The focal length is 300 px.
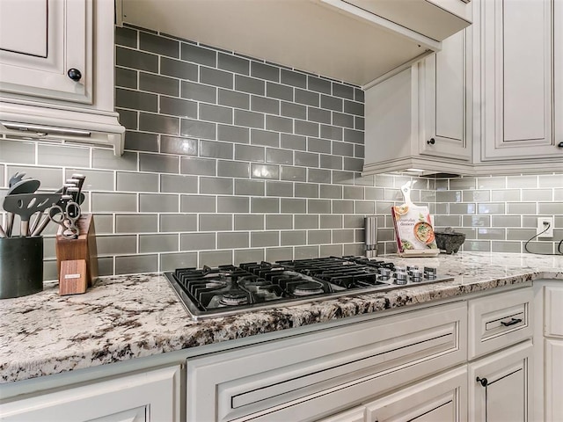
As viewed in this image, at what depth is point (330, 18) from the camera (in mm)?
1098

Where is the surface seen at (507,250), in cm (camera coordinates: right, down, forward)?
(133, 23, 179)

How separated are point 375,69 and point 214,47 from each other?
2.52ft

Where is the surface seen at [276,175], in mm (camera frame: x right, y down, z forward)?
(-22, -164, 1391)

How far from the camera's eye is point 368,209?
1.66 m

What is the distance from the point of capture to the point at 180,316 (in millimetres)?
657

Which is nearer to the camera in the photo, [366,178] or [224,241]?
[224,241]

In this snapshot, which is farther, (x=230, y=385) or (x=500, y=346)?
(x=500, y=346)

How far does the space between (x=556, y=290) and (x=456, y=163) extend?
69 centimetres

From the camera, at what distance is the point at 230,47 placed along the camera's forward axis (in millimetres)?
1254

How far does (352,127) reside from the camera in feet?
5.33

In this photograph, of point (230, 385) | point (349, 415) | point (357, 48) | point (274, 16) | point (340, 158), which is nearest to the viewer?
point (230, 385)

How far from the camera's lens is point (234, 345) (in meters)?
0.64

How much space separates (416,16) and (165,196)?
3.84ft

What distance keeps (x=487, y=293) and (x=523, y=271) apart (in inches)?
10.4

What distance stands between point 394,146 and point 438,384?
102 centimetres

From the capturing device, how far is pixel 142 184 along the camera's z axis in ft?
3.66

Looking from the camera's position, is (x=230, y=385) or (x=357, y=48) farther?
(x=357, y=48)

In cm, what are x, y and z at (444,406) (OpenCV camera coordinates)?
(51, 62, 95)

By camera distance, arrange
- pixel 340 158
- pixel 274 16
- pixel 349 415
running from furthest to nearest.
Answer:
pixel 340 158 > pixel 274 16 > pixel 349 415

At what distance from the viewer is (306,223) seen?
4.80 ft

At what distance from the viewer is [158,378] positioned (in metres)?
0.57

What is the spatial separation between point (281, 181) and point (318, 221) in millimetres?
279
